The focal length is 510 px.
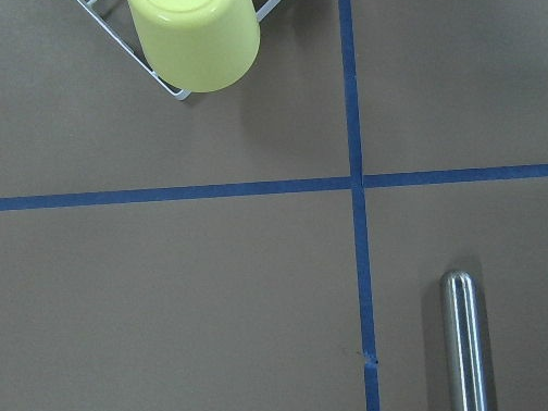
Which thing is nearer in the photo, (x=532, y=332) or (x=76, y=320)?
(x=532, y=332)

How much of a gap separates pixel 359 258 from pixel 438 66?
16.2cm

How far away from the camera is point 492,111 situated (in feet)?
1.258

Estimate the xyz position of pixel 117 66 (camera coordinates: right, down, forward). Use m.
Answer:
(-0.124, -0.111, 0.407)

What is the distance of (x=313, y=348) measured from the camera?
383 millimetres

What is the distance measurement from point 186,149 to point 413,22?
20.5 centimetres

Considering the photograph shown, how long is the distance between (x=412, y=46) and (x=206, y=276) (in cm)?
24.1

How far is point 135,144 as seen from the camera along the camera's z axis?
402 mm

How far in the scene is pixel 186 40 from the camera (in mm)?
260

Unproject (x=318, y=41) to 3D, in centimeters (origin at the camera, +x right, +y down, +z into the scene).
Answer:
(3.5, -13.0, 39.7)

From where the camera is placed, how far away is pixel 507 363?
0.372 meters

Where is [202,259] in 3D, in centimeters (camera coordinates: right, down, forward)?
(-5.5, 4.1, 39.3)

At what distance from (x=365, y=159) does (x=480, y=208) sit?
0.094 meters

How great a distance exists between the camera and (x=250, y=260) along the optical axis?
0.390 meters

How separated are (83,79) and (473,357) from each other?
36.5 cm

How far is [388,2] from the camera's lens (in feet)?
1.293

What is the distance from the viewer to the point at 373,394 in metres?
0.378

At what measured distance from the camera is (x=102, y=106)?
406 millimetres

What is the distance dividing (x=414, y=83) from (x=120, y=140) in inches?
9.27
